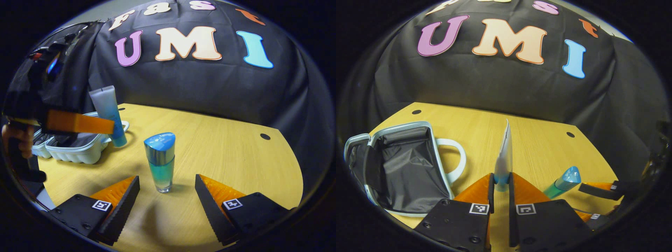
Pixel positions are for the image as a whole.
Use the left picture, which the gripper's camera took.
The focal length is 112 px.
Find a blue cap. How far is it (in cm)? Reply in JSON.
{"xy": [161, 161], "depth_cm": 14.7}
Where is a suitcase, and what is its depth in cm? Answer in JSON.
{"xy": [73, 148], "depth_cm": 21.2}
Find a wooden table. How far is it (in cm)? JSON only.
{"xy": [224, 153], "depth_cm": 30.5}
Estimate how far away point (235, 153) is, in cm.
30.0
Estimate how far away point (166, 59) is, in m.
0.527
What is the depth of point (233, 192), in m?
0.086
